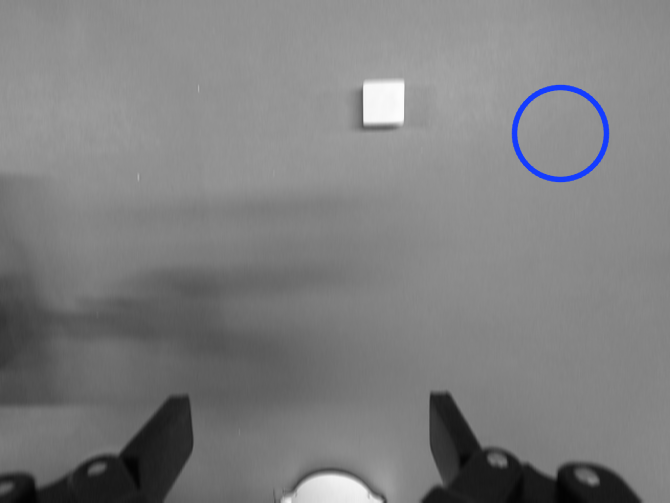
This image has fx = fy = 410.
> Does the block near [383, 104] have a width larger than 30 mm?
Yes
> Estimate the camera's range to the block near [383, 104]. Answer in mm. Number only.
489
